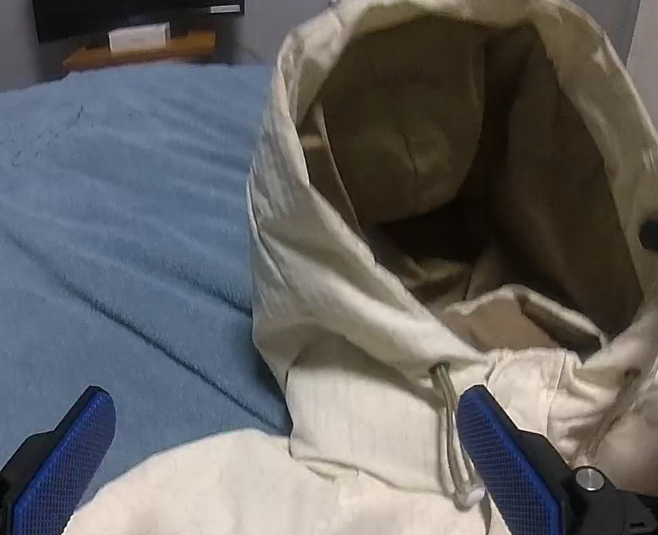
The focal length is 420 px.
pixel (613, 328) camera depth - 21.4 centimetres
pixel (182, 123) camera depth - 44.6 centimetres
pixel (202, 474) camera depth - 18.0 centimetres
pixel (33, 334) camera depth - 23.1 centimetres
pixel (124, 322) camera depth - 25.2 centimetres
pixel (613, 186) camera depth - 19.4 centimetres
